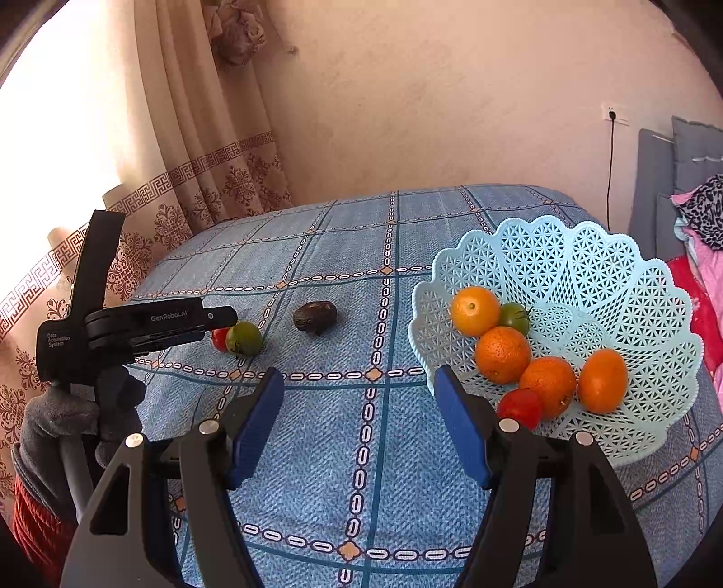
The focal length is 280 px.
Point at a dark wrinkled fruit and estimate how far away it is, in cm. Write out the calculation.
Position in the image: (315, 317)
Endpoints: (293, 317), (336, 317)
Apparent span = 336 − 293 = 43 px
True span ≈ 3.9 cm
Distance = focal length × true span ÷ apparent span = 280 × 3.9 ÷ 43 = 25.4 cm
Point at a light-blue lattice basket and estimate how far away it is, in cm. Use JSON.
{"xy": [586, 282], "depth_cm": 18.7}
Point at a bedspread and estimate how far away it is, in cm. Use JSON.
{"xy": [360, 495], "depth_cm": 13.6}
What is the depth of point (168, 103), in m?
0.462
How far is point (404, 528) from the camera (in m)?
0.115
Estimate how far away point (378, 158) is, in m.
1.036
